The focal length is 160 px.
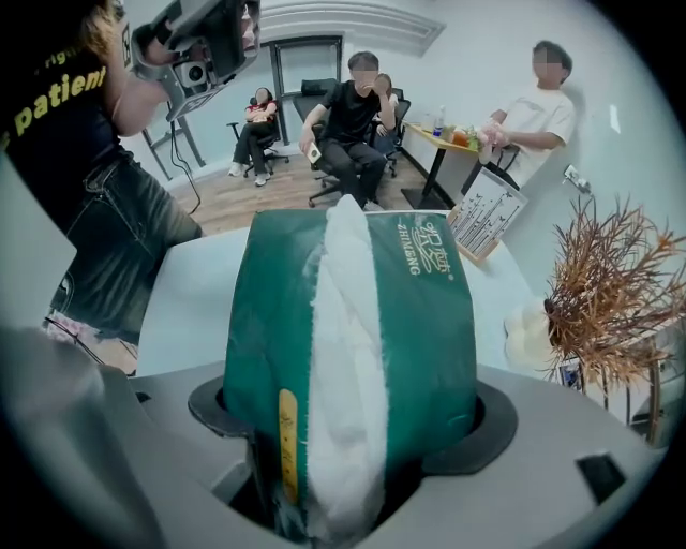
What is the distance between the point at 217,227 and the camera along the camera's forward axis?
133.2 cm

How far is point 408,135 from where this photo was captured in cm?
182.5

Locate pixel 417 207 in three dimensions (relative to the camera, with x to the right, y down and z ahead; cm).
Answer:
(71.3, -66.3, 142.7)

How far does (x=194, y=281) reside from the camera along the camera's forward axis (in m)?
0.241

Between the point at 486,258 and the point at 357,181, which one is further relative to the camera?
the point at 357,181

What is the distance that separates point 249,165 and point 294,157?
690 millimetres

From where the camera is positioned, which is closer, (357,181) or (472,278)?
(472,278)

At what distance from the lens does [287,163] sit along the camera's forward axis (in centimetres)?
192.9

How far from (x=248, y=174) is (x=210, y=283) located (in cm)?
229.0

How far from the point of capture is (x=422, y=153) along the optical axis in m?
1.695

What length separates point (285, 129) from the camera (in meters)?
1.859

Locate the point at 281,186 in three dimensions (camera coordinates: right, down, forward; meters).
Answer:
(-0.720, -1.033, 1.659)

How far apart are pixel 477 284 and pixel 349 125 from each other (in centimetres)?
131.0

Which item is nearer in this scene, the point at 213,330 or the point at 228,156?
the point at 213,330

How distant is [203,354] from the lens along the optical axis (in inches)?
7.21

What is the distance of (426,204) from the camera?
1.461m

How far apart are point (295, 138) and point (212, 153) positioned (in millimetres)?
1472

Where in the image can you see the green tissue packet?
(354,344)
